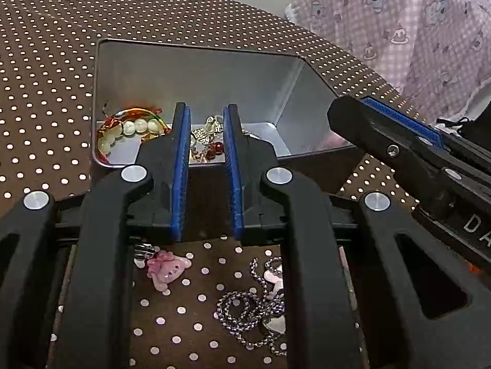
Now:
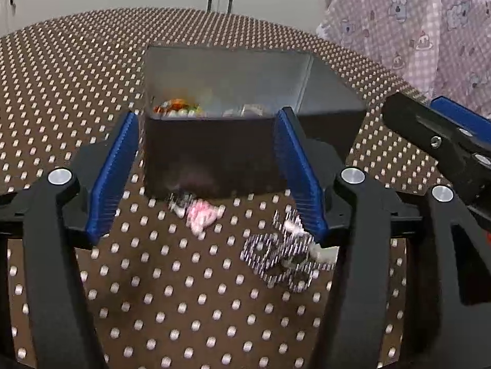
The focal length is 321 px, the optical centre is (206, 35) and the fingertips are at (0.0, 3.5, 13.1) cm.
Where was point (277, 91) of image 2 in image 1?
[254, 99]
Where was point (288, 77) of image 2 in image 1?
[269, 85]
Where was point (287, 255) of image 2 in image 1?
[269, 313]
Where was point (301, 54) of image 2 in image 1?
[288, 59]
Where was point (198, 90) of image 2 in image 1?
[160, 95]
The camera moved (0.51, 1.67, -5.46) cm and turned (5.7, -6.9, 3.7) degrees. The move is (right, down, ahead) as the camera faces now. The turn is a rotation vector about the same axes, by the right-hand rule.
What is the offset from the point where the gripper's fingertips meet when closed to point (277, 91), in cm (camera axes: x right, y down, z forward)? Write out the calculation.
In image 1: (254, 99)
Lens distortion: small
Without the rotation = (254, 99) rotated by (-5.7, 6.9, -3.7) degrees = (302, 131)
Disparity in y = 131 − 91 = 40 px
Pixels from centre = 131 − 35 = 96 px
Depth = (focal length × move down − pixels from centre × move ahead) / disparity = (321 × 1.67 − 96 × (-5.46)) / 40 = (536.07 − (-524.16)) / 40 = 1060.23 / 40 = 26.5 cm
Right of the camera ≈ 6.0 cm
Down from the camera ≈ 4.7 cm
From the fingertips = (right, down, depth) − fingertips = (6.0, 4.7, 26.5) − (0.0, 3.5, 13.1) = (6.0, 1.2, 13.4) cm
Is that point where the fingertips would close? no
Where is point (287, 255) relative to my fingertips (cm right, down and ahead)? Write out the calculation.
In image 1: (269, 313)
Lens distortion: too large to triangulate
Depth by eye ≈ 14.3 cm
Right of the camera ≈ 4.5 cm
Down from the camera ≈ 12.1 cm
From the fingertips = (right, down, depth) − fingertips = (4.5, 12.1, 14.3) − (0.0, 3.5, 13.1) = (4.5, 8.6, 1.2) cm
Is that point where the fingertips would close? no
